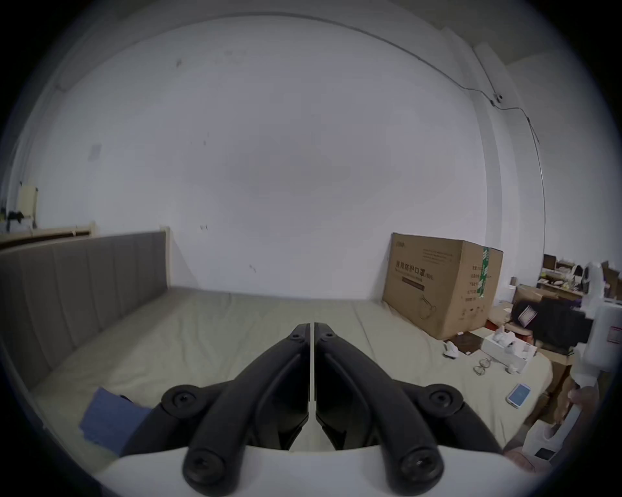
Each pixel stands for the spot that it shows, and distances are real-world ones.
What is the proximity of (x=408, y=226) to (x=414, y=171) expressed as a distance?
1.480 ft

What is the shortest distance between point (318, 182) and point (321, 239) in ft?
1.18

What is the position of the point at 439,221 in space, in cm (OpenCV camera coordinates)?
(109.4, -23.9, 131.7)

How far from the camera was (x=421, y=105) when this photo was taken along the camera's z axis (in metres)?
1.15

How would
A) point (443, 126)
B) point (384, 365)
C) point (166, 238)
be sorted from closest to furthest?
point (384, 365) < point (166, 238) < point (443, 126)

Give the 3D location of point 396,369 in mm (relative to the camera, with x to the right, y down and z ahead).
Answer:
(296, 420, 507)

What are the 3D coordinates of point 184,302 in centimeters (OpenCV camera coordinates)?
(-67.8, 28.1, 80.7)

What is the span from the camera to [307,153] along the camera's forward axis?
1.06m

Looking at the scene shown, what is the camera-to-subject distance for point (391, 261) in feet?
4.05

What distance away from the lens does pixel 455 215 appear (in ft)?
4.43

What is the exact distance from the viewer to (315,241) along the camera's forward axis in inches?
45.14

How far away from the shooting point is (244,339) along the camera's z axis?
0.62 meters

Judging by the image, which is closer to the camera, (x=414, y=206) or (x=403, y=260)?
(x=403, y=260)

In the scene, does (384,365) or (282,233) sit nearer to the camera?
(384,365)

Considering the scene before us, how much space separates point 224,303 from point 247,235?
421 mm

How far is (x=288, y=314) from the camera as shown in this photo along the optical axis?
904 millimetres

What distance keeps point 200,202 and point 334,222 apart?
853 millimetres

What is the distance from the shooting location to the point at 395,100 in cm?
110.5

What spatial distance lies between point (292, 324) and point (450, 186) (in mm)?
1706

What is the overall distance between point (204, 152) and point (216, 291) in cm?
88.8

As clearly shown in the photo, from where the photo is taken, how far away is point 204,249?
3.354ft

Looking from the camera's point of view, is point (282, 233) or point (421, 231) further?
point (421, 231)

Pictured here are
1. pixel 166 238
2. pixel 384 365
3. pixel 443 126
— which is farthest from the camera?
pixel 443 126
